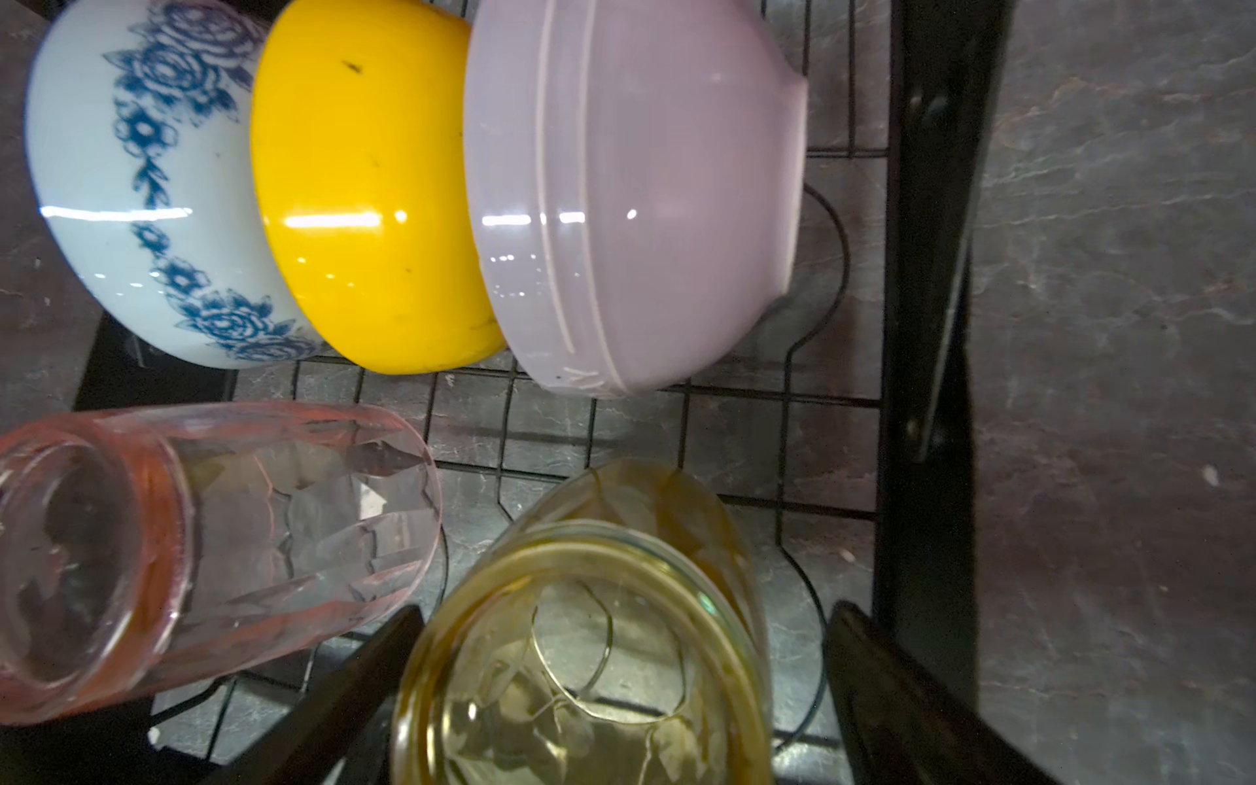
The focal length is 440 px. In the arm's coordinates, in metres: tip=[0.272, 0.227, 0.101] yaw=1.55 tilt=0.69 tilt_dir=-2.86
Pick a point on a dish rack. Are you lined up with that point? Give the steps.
Dish rack: pixel (752, 423)
Where the gripper would land if lowered vertically: (667, 556)
Offset right in the picture ≈ 0.036 m
Offset up in the picture ≈ 0.050 m
Picture right, in the arm's axes = (cos(yaw), sin(yaw)) = (cos(1.55), sin(1.55)) = (0.021, 1.000)
Picture up, in the arm's axes = (-sin(yaw), cos(yaw)) = (-1.000, 0.021)
Move = offset right · picture right + offset up · picture up = 0.036 · (0.021, 1.000) + 0.050 · (-1.000, 0.021) = (-0.049, 0.037) m
Goal = tip + move = (0.272, 0.227) + (-0.049, 0.037) = (0.223, 0.264) m
Length of the move = √((-0.049)² + 0.037²) = 0.061 m
Lined up (within 0.02 m)? 0.061 ≥ 0.02, so no
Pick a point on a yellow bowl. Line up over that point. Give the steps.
Yellow bowl: pixel (364, 63)
Where the gripper would land if lowered vertically: (667, 556)
Offset right in the picture ≈ -0.054 m
Offset up in the picture ≈ 0.120 m
Picture right, in the arm's axes = (cos(yaw), sin(yaw)) = (cos(1.55), sin(1.55)) = (0.021, 1.000)
Picture up, in the arm's axes = (-sin(yaw), cos(yaw)) = (-1.000, 0.021)
Move = offset right · picture right + offset up · picture up = -0.054 · (0.021, 1.000) + 0.120 · (-1.000, 0.021) = (-0.121, -0.051) m
Goal = tip + move = (0.272, 0.227) + (-0.121, -0.051) = (0.151, 0.176) m
Length of the move = √((-0.121)² + (-0.051)²) = 0.131 m
Lined up to begin with (within 0.02 m)? 0.131 ≥ 0.02, so no
